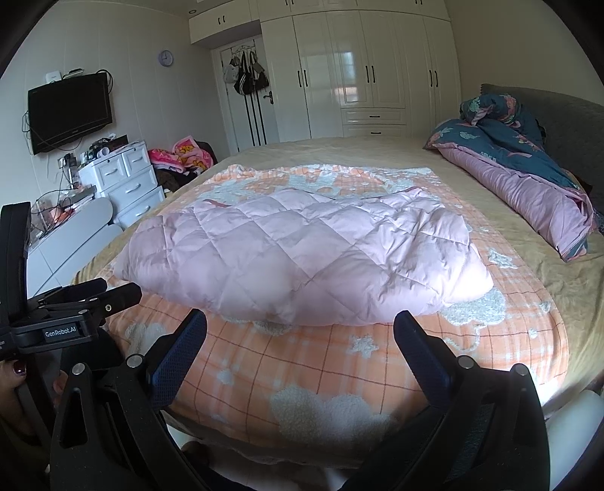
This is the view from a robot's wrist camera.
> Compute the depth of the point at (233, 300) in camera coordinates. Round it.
Around 27 centimetres.
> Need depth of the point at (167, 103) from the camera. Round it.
Around 189 centimetres.
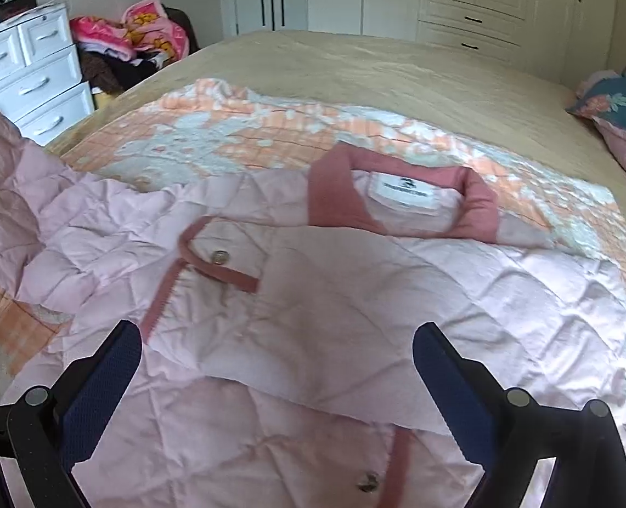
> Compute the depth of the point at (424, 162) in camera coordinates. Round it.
Around 47 centimetres.
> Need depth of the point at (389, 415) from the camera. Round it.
Around 20 centimetres.
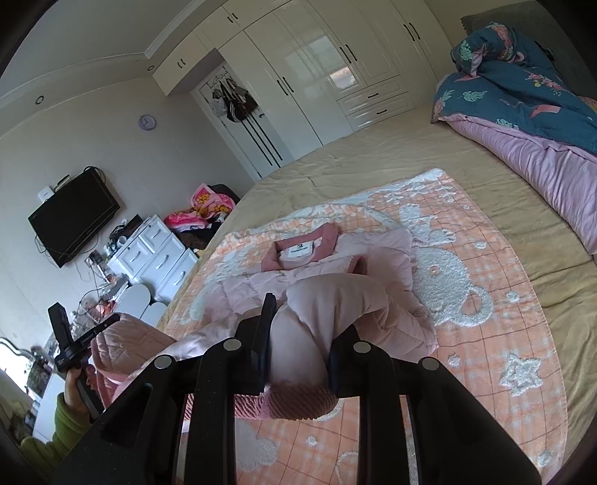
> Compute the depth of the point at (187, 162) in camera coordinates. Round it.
Around 248 centimetres.
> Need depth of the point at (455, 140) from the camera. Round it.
Around 67 centimetres.
